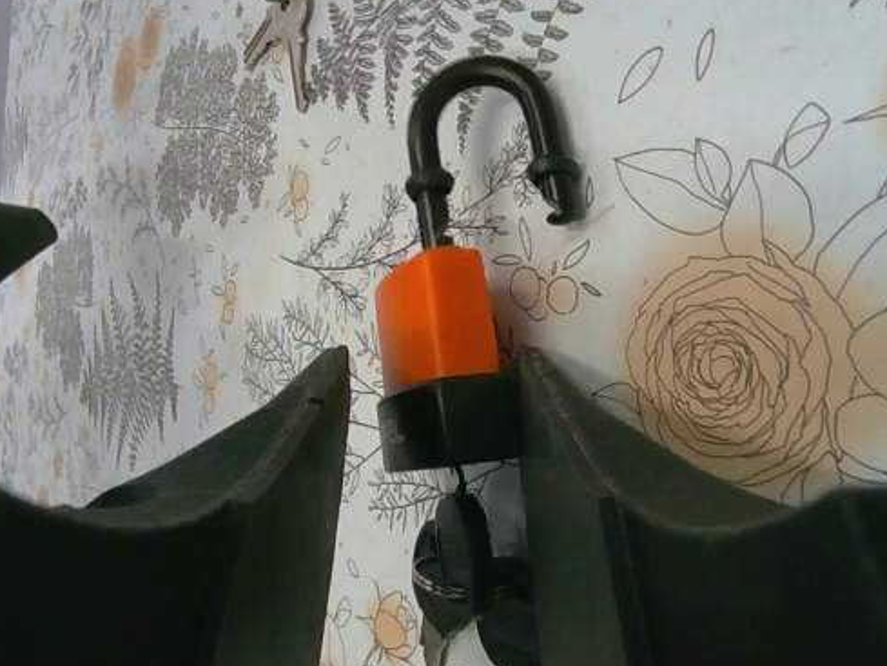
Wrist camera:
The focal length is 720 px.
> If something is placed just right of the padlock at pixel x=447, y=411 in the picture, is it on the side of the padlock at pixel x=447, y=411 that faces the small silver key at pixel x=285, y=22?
No
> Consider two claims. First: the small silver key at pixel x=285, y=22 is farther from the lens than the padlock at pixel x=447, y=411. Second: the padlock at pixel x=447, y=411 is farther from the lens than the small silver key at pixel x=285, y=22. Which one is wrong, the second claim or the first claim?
The second claim
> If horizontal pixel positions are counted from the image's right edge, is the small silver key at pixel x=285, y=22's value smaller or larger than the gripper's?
Larger
